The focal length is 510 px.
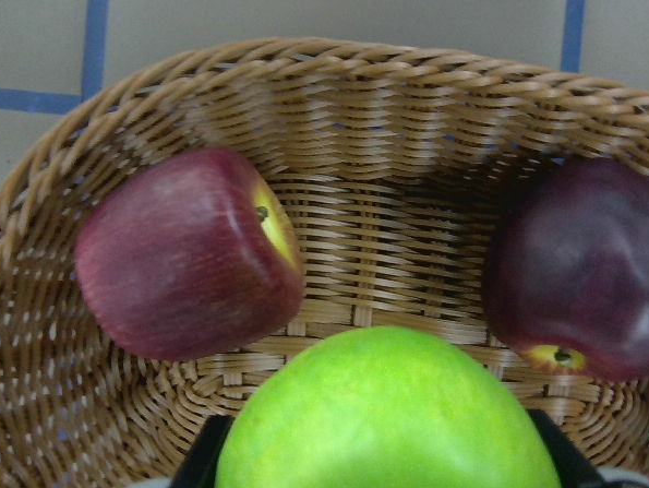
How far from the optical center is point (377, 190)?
238 millimetres

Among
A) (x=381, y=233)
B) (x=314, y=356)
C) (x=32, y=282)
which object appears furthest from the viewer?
(x=381, y=233)

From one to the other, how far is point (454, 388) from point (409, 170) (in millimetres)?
126

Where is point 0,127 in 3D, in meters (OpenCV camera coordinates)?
(-0.155, -0.056, 0.245)

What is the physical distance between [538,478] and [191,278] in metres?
0.116

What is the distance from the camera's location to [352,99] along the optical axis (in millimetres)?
197

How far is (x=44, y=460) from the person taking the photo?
19.7 cm

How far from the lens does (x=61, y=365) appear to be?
0.213m

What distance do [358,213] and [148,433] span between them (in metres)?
0.142

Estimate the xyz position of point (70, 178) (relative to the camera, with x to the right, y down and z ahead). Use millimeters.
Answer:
(-92, -24, 185)

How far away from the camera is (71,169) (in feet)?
0.603

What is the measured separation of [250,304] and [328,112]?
0.271 ft

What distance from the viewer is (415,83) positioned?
189mm

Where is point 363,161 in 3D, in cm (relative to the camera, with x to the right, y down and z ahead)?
(1.7, -3.7, 22.5)

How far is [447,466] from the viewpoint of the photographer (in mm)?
112

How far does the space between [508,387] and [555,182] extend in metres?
0.102

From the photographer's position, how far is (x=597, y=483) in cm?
10.9

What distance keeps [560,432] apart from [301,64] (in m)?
0.141

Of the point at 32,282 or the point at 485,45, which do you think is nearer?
the point at 32,282

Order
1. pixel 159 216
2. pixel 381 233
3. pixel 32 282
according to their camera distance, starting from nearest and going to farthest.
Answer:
pixel 159 216
pixel 32 282
pixel 381 233

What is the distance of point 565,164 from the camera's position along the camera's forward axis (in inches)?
8.12

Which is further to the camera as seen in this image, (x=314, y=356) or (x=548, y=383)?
(x=548, y=383)

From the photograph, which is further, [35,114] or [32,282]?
[35,114]
